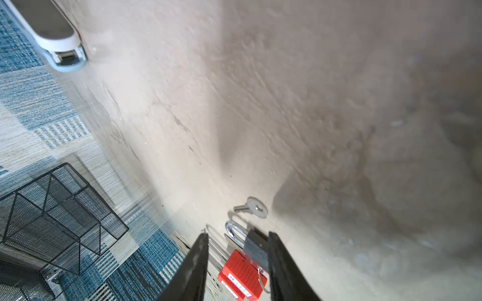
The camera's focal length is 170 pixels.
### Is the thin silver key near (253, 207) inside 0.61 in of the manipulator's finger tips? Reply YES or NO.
NO

